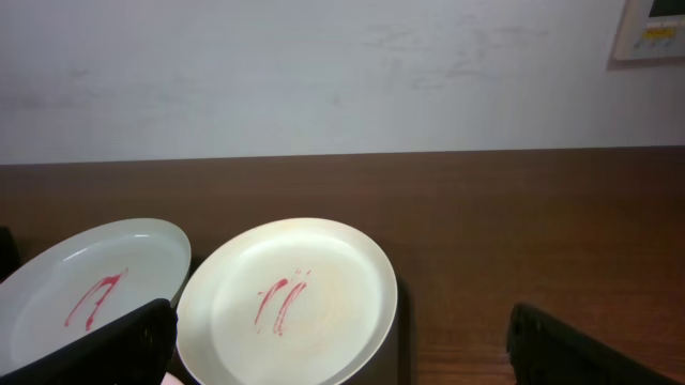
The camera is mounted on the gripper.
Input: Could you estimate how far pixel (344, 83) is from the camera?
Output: 579 millimeters.
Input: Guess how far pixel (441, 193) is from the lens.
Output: 494 millimeters.
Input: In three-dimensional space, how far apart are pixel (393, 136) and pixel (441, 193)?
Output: 166 millimeters.
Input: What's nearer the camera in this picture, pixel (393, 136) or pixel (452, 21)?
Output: Pixel (452, 21).
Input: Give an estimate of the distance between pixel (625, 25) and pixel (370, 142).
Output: 404 millimeters.
